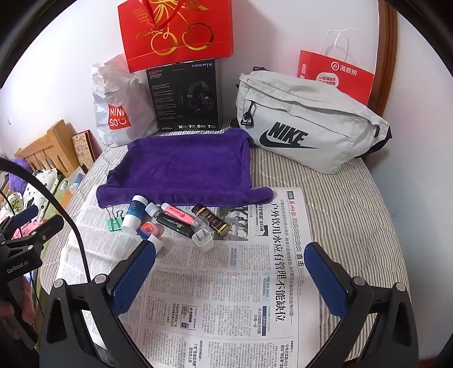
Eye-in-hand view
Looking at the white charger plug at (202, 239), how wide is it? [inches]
1.1
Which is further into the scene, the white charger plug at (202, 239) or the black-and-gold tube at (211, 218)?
black-and-gold tube
